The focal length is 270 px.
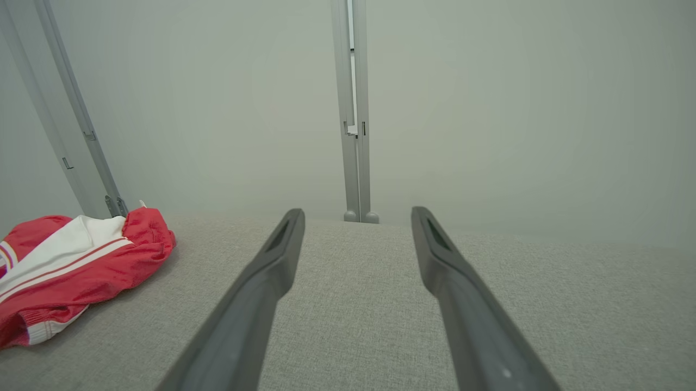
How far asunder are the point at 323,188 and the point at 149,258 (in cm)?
51.4

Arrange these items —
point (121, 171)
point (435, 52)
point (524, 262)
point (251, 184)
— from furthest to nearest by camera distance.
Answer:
point (121, 171)
point (251, 184)
point (435, 52)
point (524, 262)

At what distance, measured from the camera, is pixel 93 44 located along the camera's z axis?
0.86m

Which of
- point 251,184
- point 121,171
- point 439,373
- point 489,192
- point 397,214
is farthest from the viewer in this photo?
point 121,171

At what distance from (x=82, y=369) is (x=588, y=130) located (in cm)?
89.9

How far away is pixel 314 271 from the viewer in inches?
13.75

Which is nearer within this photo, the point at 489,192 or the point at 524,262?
the point at 524,262

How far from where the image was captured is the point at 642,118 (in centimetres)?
53.2

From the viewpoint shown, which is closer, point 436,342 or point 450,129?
point 436,342

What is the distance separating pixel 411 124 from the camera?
2.203 feet

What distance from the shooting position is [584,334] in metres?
0.24

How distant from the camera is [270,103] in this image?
29.91 inches

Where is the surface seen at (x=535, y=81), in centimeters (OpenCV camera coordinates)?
(40.1, -24.3, 56.6)

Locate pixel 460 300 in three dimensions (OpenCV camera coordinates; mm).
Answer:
(29, 28, 69)

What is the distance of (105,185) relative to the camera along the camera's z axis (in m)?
1.07

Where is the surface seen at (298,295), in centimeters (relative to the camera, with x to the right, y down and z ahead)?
(-5.8, 11.7, 30.9)

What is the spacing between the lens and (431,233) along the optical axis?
0.09m

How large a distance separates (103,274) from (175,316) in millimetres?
111

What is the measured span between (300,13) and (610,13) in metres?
0.65

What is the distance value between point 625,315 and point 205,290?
1.515 ft

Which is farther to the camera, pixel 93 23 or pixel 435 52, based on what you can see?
pixel 93 23

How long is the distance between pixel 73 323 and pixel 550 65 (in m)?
0.89

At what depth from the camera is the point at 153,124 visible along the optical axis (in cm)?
91.1
